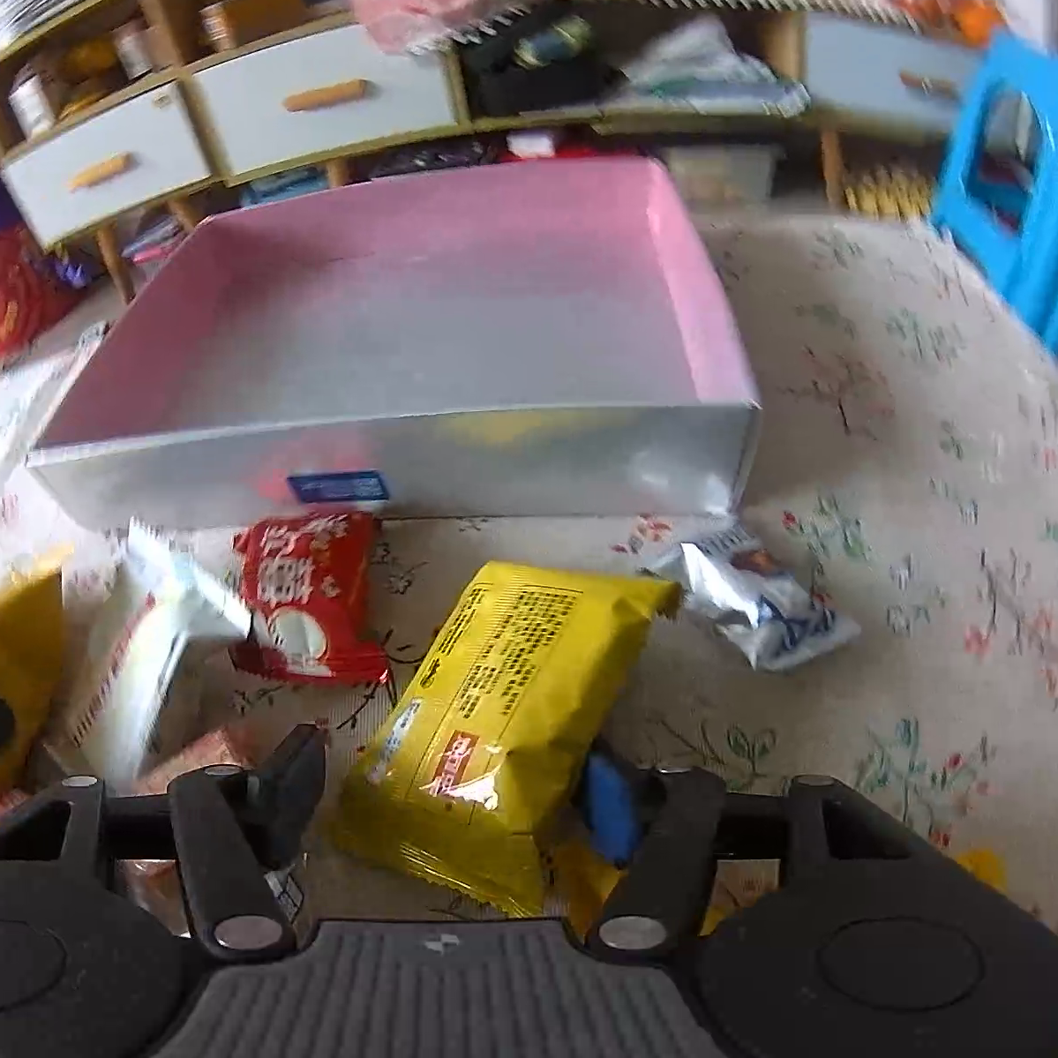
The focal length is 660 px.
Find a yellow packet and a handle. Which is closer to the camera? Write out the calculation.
Yellow packet: pixel (474, 762), depth ~ 13.8 cm
Handle: pixel (351, 89), depth ~ 73.1 cm
Depths: 13.8 < 73.1
Closer to the camera: yellow packet
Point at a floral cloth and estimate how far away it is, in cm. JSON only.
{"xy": [939, 480], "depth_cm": 18.3}
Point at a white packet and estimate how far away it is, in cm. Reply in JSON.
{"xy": [165, 603], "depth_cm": 18.3}
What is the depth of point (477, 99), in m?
0.760
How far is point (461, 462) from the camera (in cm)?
18.5
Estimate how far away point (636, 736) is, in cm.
16.0
